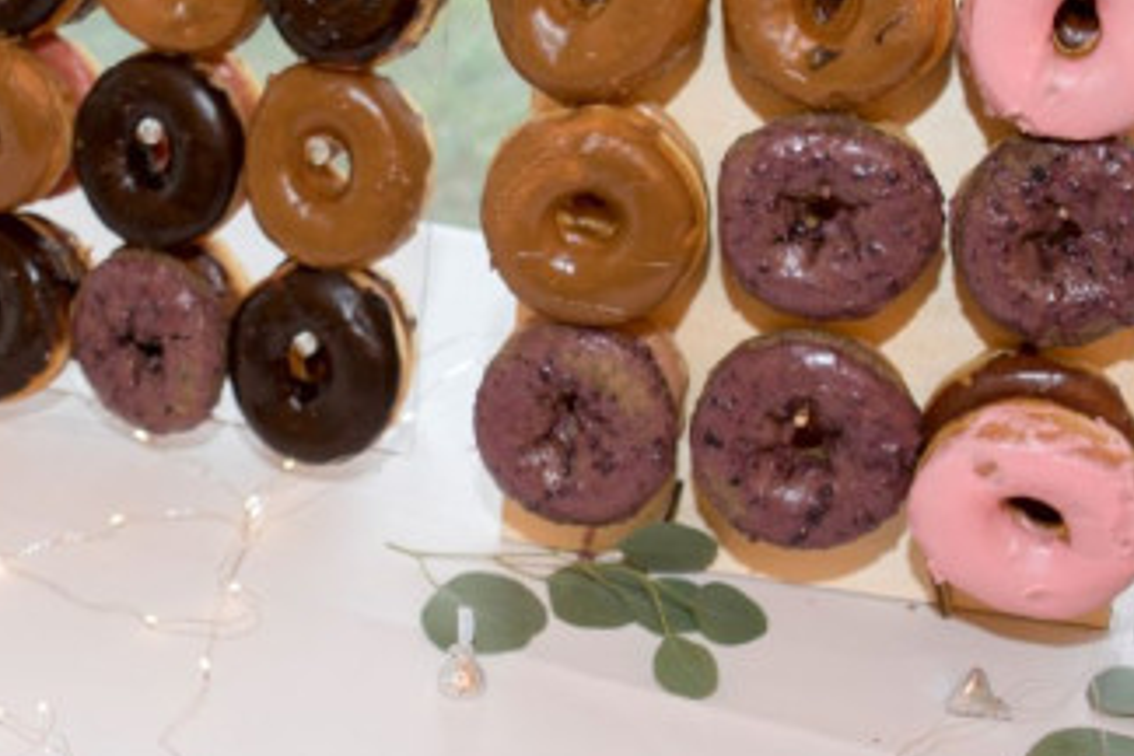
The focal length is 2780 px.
| the donut wall stand seen at (x=939, y=124) depth | 43.2 inches |
| real distance point (x=176, y=190) to the pink frosted donut seen at (x=1079, y=15) | 14.4 inches |
| camera depth of point (x=176, y=190) | 45.3 inches |
| the purple sprinkled donut seen at (x=803, y=439) depth (from camera) | 43.5 inches |
